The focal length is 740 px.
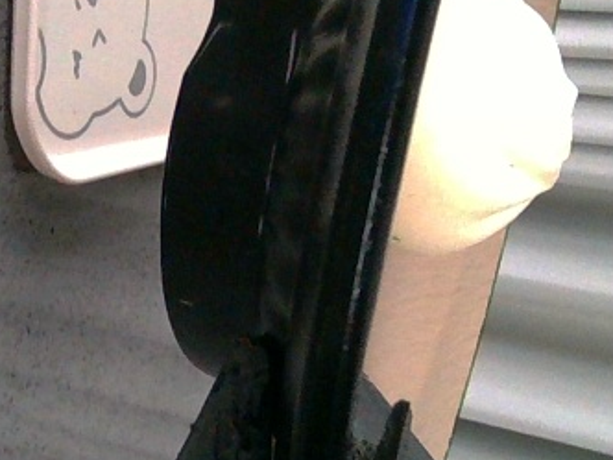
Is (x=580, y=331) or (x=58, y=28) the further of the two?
(x=580, y=331)

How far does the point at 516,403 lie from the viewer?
55.9 cm

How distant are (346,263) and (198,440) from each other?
0.03 metres

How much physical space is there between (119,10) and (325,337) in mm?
255

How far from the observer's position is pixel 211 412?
83mm

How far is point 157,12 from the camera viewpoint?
32.7 centimetres

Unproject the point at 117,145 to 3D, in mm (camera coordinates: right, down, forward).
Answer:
(-82, -37, 309)

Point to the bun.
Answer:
(484,137)

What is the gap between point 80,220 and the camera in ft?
0.96

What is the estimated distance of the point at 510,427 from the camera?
1.862 feet

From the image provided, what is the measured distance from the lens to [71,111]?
0.27m

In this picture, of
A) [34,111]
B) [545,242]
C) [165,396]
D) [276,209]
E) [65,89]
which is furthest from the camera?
[545,242]

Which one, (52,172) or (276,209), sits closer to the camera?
(276,209)

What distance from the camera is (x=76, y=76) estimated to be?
266 millimetres

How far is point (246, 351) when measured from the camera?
93mm

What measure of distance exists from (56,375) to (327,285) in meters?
0.25

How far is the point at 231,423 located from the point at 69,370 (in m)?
0.24

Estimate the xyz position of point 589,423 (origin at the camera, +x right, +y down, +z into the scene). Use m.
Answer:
(0.194, 0.134, 0.546)
